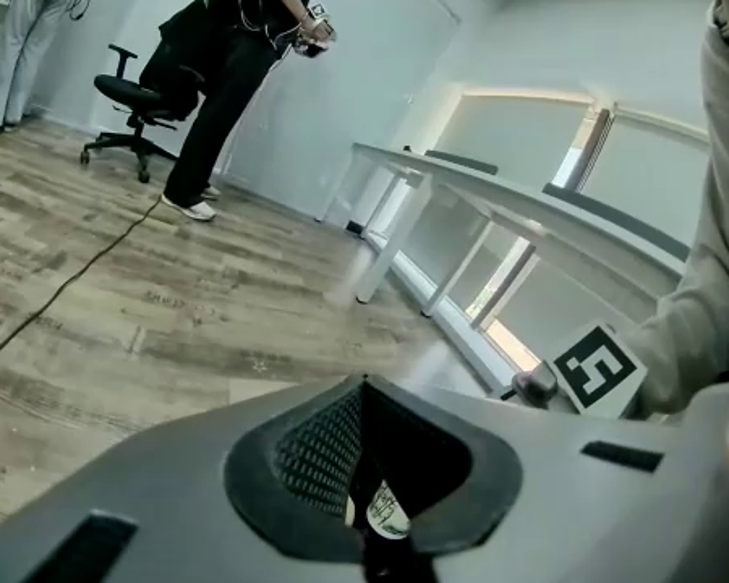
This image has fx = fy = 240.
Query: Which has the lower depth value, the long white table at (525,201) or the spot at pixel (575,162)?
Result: long white table at (525,201)
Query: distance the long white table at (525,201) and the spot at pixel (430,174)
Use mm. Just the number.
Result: 472
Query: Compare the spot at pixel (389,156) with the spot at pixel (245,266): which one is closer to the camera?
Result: spot at pixel (245,266)
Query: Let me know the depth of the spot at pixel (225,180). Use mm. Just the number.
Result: 1616
